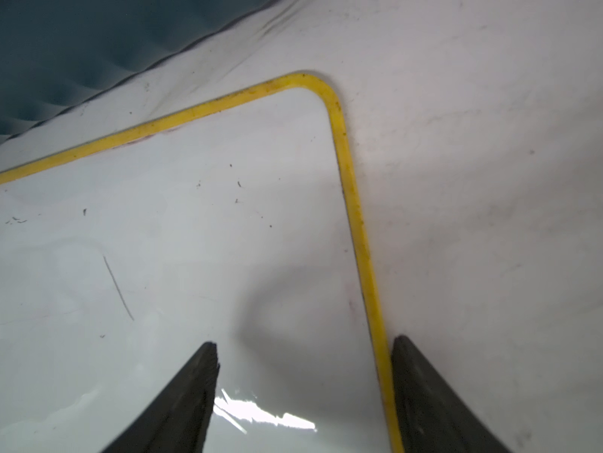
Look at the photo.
1. Please report the distance between the lens and the point at x=595, y=221. (in meters) Round it.
About 0.08 m
2. The point at x=358, y=154: less than 0.2 m from camera? (Y/N)
Y
3. what's the real distance the point at x=169, y=205 to the point at x=414, y=77
(in meters) Round it.
About 0.12 m
4. the point at x=0, y=44 further than 0.04 m from cam
(Y/N)
Y
5. Estimate the distance from the camera to the point at x=293, y=99. (in meters) Round it.
About 0.11 m
6. Which object, the point at x=414, y=77 or the point at x=169, y=205, has more distance to the camera?
The point at x=169, y=205
